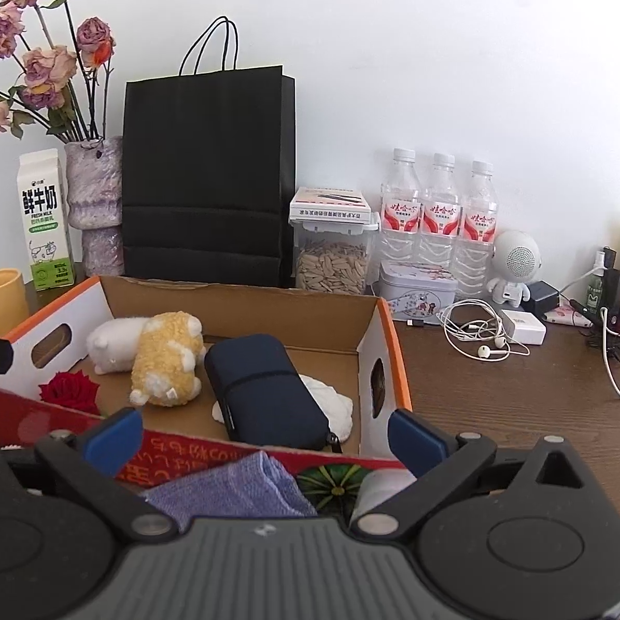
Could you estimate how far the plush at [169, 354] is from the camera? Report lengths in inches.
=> 12.3 inches
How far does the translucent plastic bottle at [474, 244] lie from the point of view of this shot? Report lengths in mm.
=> 510 millimeters
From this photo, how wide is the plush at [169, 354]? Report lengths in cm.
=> 5.6 centimeters
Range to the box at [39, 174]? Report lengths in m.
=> 0.505 meters
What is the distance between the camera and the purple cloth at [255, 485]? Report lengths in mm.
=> 184 millimeters
